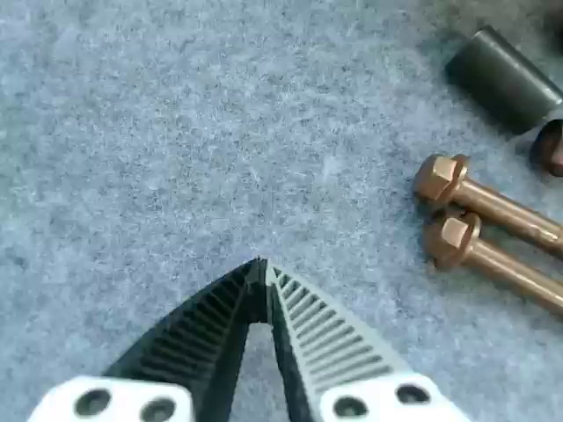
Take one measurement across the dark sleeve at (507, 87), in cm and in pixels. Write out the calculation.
Physical size ≈ 3.4 cm
Edges: (461, 46), (544, 121)
Size in the image = √((544 - 461)² + (121 - 46)²) = 112 px
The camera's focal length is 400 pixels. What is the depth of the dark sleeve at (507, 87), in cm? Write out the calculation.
Distance from the camera = focal length · physical size / size in the image = 400 · 3.4 / 112 = 12.1 cm
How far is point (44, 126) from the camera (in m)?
0.145
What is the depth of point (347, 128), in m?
0.139
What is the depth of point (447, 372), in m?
0.131
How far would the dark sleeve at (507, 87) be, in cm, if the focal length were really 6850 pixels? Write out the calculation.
Distance from the camera = focal length · physical size / size in the image = 6850 · 3.4 / 112 = 207.9 cm
